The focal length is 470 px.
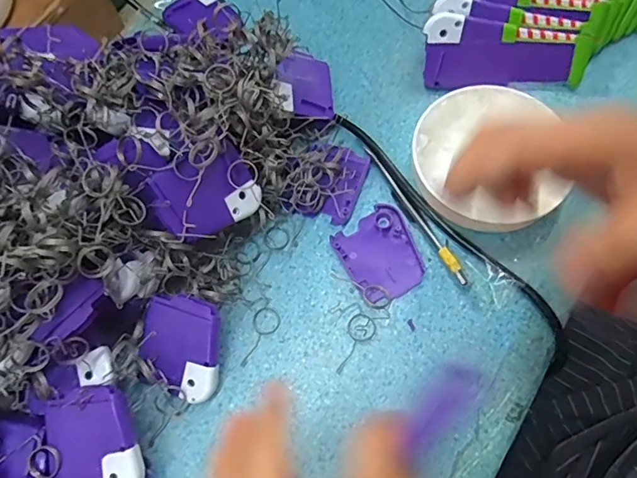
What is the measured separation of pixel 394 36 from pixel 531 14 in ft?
0.342

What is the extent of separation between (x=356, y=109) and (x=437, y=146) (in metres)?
0.074

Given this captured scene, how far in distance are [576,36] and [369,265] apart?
0.227 meters

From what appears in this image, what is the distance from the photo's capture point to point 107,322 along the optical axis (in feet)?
0.978

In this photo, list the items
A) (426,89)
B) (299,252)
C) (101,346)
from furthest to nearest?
1. (426,89)
2. (299,252)
3. (101,346)

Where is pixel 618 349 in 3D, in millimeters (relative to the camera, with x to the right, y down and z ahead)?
(269, 99, 424)

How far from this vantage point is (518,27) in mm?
347

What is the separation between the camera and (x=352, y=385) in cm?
29.9

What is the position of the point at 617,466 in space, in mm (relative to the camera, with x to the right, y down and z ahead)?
(195, 148, 307)

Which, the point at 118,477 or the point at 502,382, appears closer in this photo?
the point at 118,477

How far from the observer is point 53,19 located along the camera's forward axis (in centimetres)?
36.0

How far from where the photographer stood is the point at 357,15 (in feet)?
1.332

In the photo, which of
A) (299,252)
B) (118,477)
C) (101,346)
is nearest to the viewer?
(118,477)

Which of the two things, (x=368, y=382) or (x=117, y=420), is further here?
(x=368, y=382)

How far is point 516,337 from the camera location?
0.302m

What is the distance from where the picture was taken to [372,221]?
1.093ft

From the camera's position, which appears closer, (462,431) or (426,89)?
(462,431)

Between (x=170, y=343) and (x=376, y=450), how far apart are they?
0.165m

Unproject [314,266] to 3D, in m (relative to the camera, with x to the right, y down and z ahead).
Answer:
(-0.003, 0.019, 0.330)

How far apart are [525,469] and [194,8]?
0.492 m

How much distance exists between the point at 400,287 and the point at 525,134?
0.432ft

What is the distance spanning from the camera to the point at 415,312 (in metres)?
0.312

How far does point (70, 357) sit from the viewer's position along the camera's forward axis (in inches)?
10.59
